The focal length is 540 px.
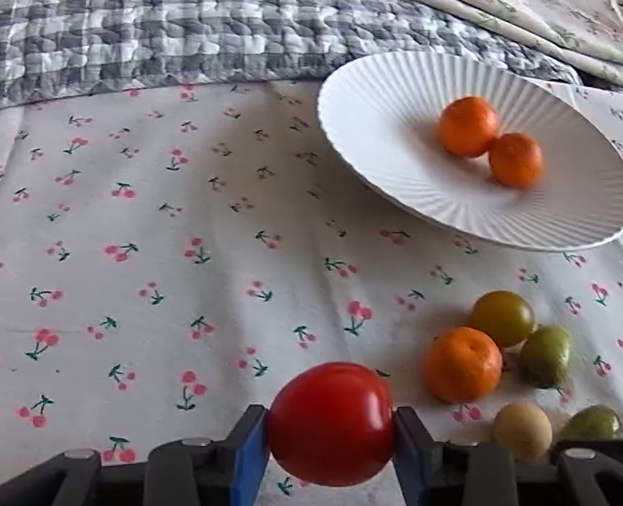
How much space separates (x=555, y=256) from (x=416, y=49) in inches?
8.45

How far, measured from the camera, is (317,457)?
131 mm

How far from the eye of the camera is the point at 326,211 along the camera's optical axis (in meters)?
0.304

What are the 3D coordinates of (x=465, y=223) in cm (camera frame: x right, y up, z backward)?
(8.0, 1.6, -27.0)

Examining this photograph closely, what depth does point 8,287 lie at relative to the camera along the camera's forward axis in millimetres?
248

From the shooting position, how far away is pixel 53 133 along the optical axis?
34.2cm

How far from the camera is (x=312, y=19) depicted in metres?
0.406

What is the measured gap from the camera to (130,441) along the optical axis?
0.663ft

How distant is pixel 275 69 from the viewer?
15.41 inches

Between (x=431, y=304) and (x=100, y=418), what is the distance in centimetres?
17.0

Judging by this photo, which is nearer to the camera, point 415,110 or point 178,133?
point 178,133

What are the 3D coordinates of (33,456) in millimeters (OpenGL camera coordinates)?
(-118, -83, -190)

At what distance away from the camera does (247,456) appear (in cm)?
11.0

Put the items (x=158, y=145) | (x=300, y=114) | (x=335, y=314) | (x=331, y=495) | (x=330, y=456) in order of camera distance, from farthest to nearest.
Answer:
(x=300, y=114) → (x=158, y=145) → (x=335, y=314) → (x=331, y=495) → (x=330, y=456)

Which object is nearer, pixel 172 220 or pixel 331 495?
pixel 331 495

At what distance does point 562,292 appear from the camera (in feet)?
0.933

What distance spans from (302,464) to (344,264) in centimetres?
15.6

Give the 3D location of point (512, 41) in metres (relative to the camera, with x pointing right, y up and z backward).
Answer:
(0.190, 0.205, -0.457)

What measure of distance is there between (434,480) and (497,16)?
474 millimetres

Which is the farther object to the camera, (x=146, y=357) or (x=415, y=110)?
(x=415, y=110)

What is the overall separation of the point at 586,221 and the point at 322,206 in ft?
0.519

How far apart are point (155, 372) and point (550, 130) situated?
0.319m

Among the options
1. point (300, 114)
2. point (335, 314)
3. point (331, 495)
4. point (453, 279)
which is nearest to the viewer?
point (331, 495)
